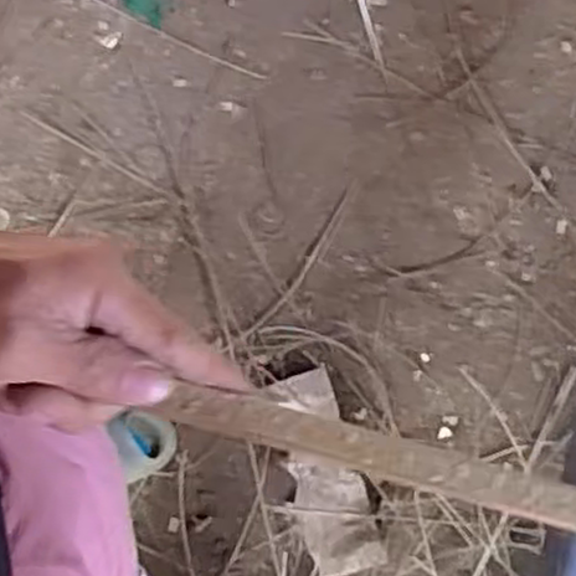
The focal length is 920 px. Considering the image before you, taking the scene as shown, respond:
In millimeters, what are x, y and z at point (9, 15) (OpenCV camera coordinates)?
(-453, -445, 1476)

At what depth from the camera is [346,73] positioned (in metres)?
1.516

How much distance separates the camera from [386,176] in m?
1.480

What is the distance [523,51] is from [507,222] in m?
0.305

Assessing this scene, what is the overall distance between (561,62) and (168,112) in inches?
26.68

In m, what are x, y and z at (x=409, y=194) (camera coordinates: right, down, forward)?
(0.197, -0.153, 1.478)

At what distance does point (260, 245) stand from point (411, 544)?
0.497 meters

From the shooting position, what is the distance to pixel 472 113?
151.4cm

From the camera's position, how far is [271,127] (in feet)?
4.882

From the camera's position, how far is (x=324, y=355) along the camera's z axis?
1.422 m

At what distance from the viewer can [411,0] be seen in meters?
1.547

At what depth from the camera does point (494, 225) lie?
58.69 inches

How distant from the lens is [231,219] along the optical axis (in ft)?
4.741

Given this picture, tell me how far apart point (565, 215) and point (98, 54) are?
81.2cm

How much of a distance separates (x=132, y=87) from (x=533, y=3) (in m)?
0.711

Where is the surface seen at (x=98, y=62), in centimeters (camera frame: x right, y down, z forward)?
(-30.9, -37.0, 148.7)

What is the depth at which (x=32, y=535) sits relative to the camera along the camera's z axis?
513 millimetres
